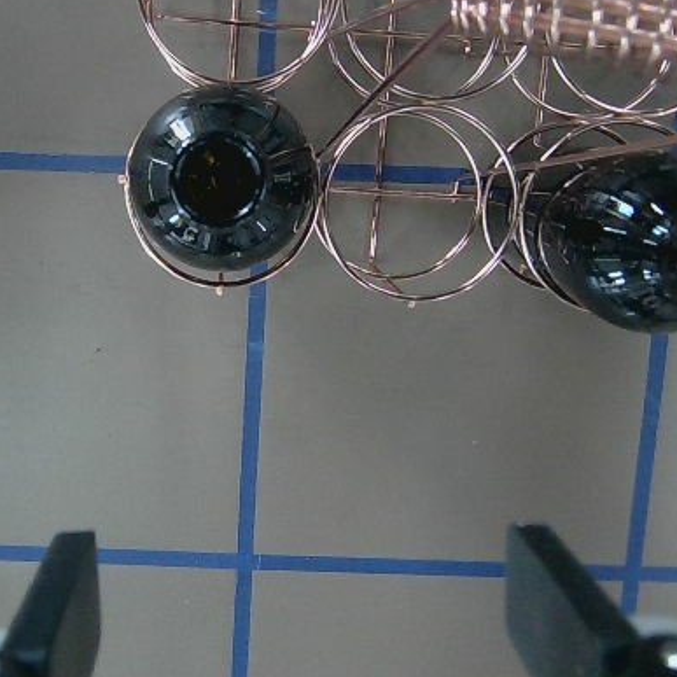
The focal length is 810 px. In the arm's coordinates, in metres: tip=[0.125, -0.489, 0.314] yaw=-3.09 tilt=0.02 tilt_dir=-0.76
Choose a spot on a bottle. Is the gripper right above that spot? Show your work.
Bottle: pixel (648, 237)
Where the gripper would land: (266, 314)
Error right in the picture ~ 0.134 m
Error up in the picture ~ 0.054 m
Picture right, in the arm's axes = (cos(yaw), sin(yaw)) = (cos(-3.09), sin(-3.09)) = (-0.999, -0.052)
Picture up, in the arm's axes = (-sin(yaw), cos(yaw)) = (0.052, -0.999)
Move = error right * picture right + error up * picture up = 0.134 * (-0.999, -0.052) + 0.054 * (0.052, -0.999) = (-0.131, -0.061) m
Target = tip + move = (0.125, -0.489) + (-0.131, -0.061) = (-0.006, -0.550) m
Distance to move = sqrt((-0.131)**2 + (-0.061)**2) = 0.145 m
Lined up (within 0.02 m)? 0.145 >= 0.02, so no
